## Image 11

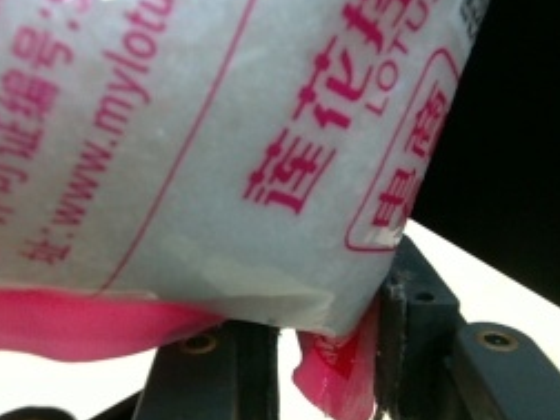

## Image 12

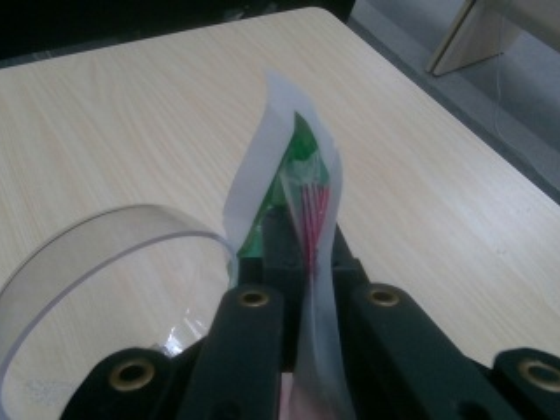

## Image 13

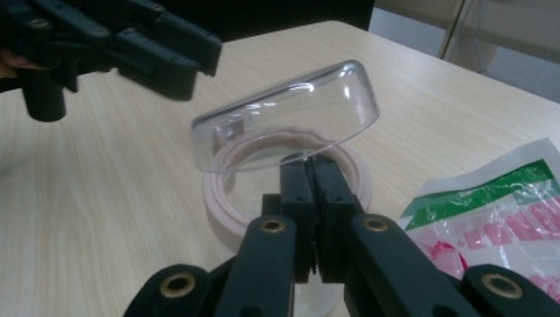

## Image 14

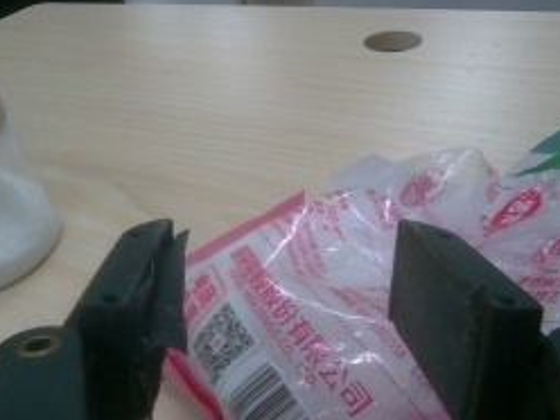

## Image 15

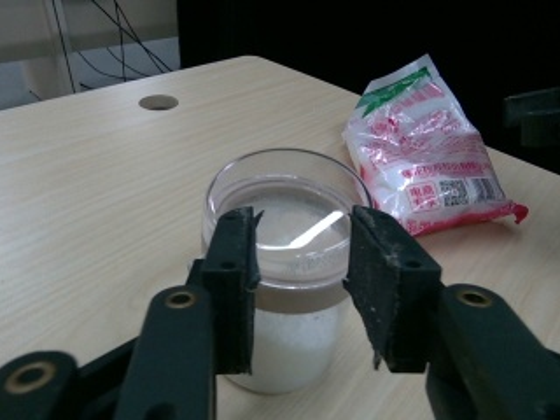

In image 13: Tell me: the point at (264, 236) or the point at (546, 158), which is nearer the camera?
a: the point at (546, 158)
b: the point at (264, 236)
b: the point at (264, 236)
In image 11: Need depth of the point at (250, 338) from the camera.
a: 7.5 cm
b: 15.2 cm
a: 7.5 cm
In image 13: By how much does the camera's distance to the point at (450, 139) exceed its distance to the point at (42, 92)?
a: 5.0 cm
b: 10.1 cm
b: 10.1 cm
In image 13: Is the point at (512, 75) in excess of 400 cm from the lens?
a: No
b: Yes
a: No
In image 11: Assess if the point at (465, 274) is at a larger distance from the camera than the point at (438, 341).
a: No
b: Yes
b: Yes
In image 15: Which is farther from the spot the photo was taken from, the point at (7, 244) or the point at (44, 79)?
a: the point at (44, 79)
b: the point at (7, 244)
a: the point at (44, 79)
